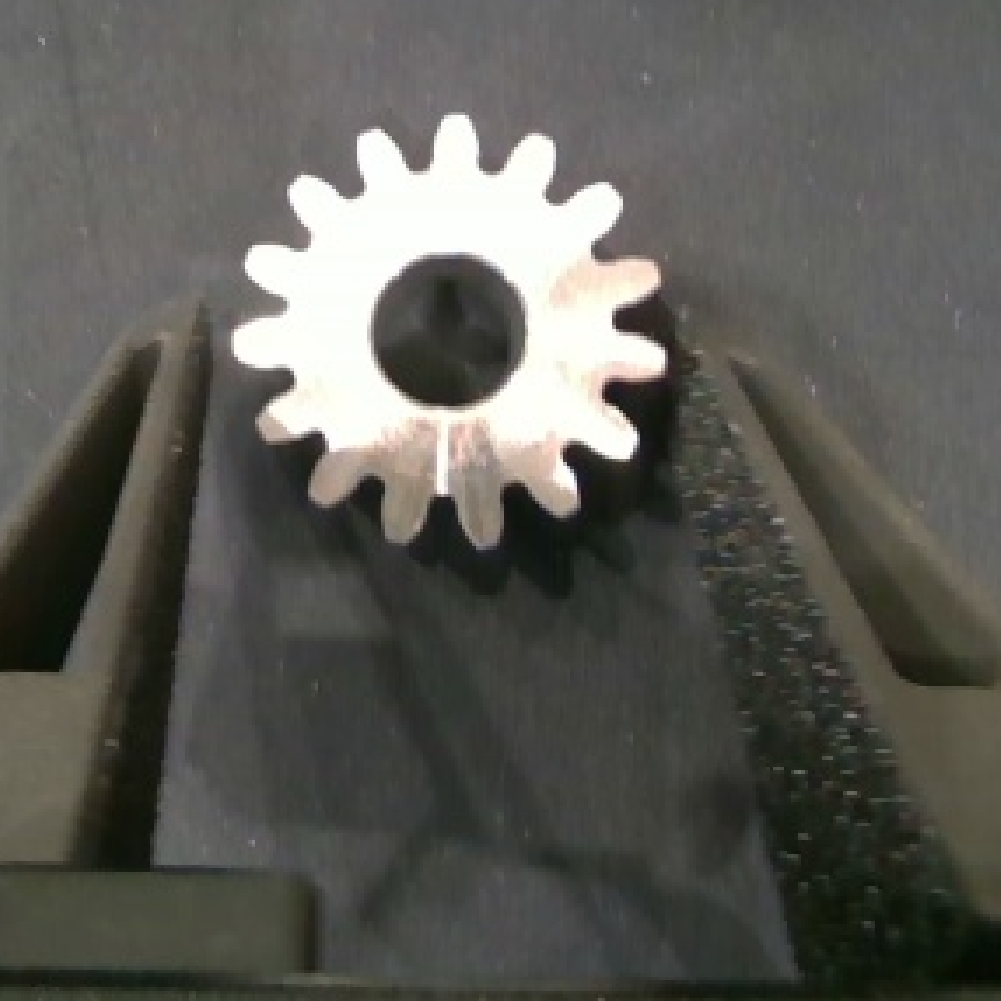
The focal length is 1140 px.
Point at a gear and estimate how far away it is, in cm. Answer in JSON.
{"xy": [446, 337], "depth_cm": 13.6}
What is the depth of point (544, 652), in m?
0.136
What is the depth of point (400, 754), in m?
0.137
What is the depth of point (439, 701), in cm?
13.6
